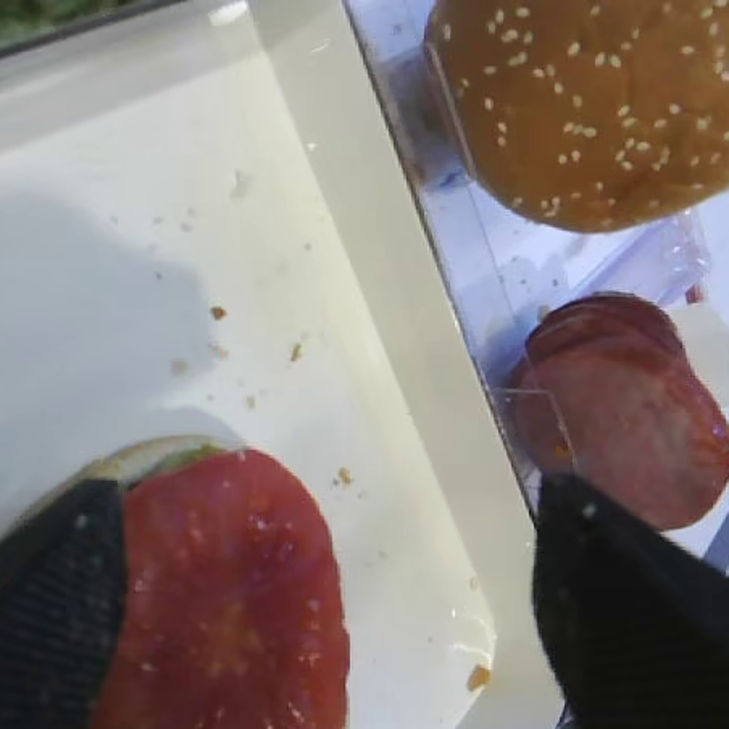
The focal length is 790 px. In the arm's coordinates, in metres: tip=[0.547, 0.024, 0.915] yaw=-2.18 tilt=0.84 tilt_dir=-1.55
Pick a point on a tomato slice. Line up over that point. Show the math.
Tomato slice: at (229, 673)
Where the gripper would land: (172, 506)
Gap right in the picture ~ 0.011 m
Gap up in the picture ~ -0.034 m
Picture right, in the arm's axes = (cos(yaw), sin(yaw)) = (cos(-2.18), sin(-2.18)) = (-0.572, -0.820)
Picture up, in the arm's axes = (-sin(yaw), cos(yaw)) = (0.820, -0.572)
Move = gap right * picture right + gap up * picture up = 0.011 * (-0.572, -0.820) + (-0.034) * (0.820, -0.572) = (-0.034, 0.010) m
New position = tip + move = (0.547, 0.024) + (-0.034, 0.010) = (0.513, 0.034) m
Distance to move = sqrt((-0.034)**2 + 0.010**2) = 0.035 m
Already lined up (within 0.02 m)? 0.035 >= 0.02, so no
